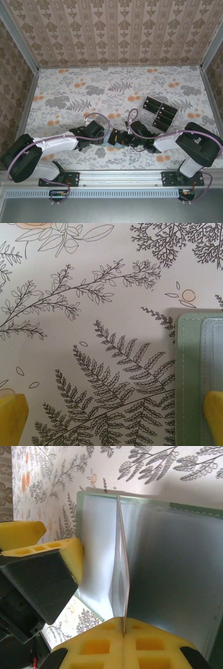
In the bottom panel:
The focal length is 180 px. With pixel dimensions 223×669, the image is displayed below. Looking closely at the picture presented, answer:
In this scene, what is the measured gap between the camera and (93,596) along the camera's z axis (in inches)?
6.54

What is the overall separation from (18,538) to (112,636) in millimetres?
195

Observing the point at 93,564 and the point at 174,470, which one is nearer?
the point at 174,470

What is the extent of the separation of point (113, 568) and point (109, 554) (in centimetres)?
1.2

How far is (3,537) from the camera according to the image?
21.2cm

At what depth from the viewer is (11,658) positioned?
1.038ft

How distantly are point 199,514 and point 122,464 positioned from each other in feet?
0.23

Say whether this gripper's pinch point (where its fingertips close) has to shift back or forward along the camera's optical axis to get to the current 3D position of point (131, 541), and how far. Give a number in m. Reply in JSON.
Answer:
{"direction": "forward", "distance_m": 0.030}

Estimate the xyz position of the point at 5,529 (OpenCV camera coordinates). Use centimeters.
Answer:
(-12.0, -3.1, 21.1)

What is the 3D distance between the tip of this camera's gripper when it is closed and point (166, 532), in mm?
56

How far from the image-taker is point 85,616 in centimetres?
18.8

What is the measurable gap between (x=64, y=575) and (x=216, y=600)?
3.96 inches

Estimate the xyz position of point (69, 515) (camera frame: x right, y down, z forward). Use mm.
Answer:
(-47, -47, 205)

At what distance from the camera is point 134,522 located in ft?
0.39

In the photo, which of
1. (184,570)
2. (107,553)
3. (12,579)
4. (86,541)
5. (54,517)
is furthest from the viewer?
(54,517)

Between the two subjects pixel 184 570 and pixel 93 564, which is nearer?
pixel 184 570

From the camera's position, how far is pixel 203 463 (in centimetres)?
8.1

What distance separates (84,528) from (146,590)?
8.9 cm

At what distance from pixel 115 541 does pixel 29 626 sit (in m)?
0.09

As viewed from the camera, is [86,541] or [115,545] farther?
[86,541]

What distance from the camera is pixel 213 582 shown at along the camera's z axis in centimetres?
8.0

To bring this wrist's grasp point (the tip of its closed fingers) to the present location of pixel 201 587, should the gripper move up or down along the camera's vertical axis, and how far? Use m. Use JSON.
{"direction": "up", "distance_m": 0.021}

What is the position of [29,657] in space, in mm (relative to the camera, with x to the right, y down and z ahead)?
(-148, 182, 333)

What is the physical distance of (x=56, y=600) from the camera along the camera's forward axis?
0.452 feet

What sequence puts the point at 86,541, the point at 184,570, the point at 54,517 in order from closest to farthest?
the point at 184,570, the point at 86,541, the point at 54,517

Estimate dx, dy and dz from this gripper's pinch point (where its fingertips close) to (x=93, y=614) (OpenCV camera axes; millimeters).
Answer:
(-24, 19, 81)

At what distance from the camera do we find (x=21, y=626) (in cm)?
13.4
